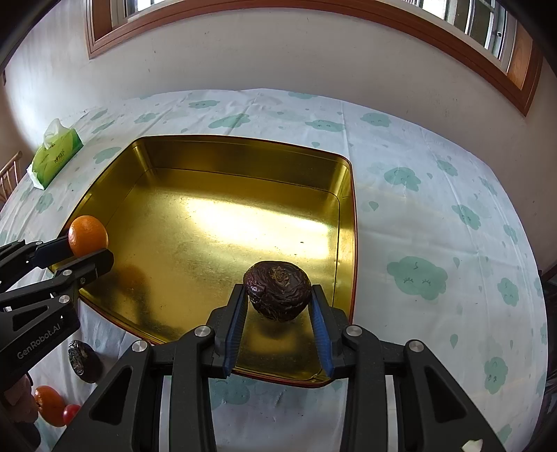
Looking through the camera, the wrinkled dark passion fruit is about 10 cm away.
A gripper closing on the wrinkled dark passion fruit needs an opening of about 4 cm.
